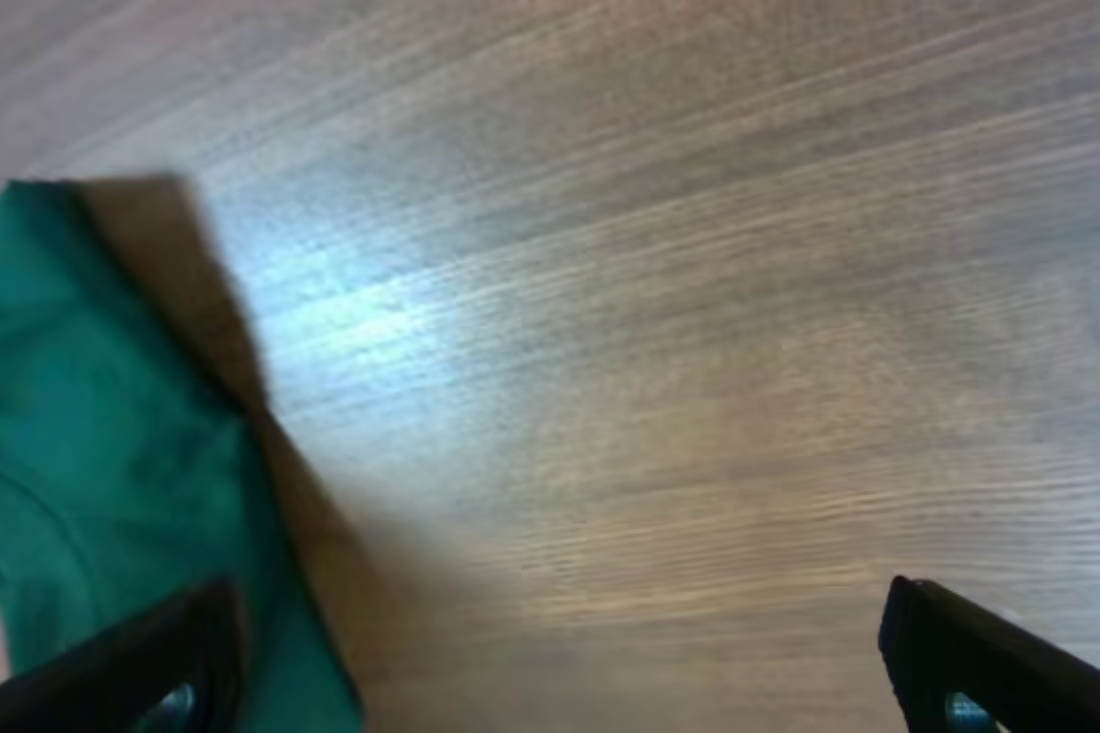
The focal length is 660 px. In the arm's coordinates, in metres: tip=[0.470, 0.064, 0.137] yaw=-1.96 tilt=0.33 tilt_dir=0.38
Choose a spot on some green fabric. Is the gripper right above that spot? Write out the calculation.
Green fabric: at (104, 499)
Going straight down, the gripper lands at: (680, 388)
Error right in the picture: about -0.243 m
Error up in the picture: about -0.059 m
Picture right, in the arm's axes = (cos(yaw), sin(yaw)) = (cos(-1.96), sin(-1.96)) = (-0.379, -0.925)
Picture up, in the arm's axes = (-sin(yaw), cos(yaw)) = (0.925, -0.379)
Move = error right * picture right + error up * picture up = -0.243 * (-0.379, -0.925) + (-0.059) * (0.925, -0.379) = (0.038, 0.247) m
Target = tip + move = (0.470, 0.064) + (0.038, 0.247) = (0.508, 0.311) m
Length of the move = sqrt(0.038^2 + 0.247^2) = 0.250 m
Lined up (within 0.02 m)? 0.250 >= 0.02, so no
